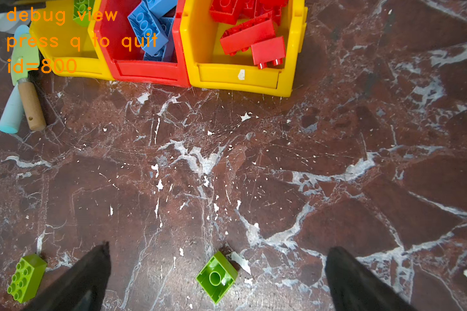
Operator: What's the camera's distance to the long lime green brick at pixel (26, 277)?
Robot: 0.313 metres
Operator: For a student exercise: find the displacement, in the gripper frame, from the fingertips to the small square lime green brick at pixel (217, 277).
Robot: right 0.005 metres / down 0.154 metres / forward 0.085 metres
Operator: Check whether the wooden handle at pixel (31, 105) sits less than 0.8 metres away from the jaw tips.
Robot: yes
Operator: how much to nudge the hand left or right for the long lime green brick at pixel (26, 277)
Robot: left 0.264 metres
